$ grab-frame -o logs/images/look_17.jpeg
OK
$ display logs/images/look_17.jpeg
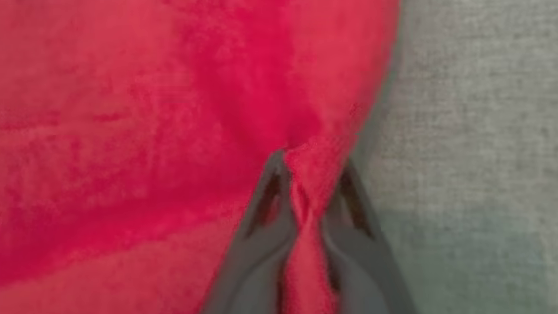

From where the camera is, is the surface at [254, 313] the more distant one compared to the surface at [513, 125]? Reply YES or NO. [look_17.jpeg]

NO

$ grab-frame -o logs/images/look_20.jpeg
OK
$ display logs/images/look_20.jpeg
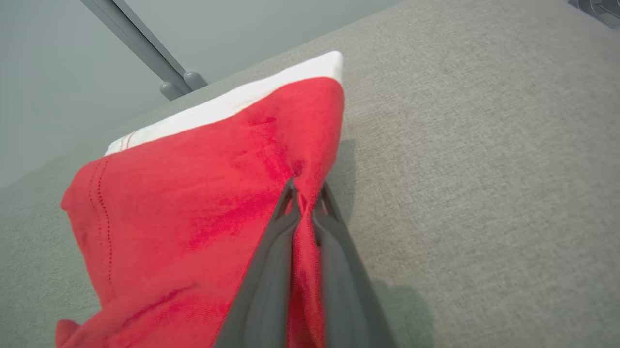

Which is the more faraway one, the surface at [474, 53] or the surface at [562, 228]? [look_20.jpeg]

the surface at [474, 53]

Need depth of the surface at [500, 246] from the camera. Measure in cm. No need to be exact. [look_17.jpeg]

around 9 centimetres

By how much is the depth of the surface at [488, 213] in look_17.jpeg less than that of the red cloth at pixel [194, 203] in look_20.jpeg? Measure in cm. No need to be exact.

2 centimetres

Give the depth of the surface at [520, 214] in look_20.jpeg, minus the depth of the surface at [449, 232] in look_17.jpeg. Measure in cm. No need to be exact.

3 centimetres

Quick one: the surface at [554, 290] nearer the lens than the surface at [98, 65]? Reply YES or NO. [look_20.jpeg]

YES

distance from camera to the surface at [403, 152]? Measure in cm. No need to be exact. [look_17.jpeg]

around 11 centimetres

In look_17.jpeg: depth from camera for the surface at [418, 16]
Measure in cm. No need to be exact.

around 11 centimetres

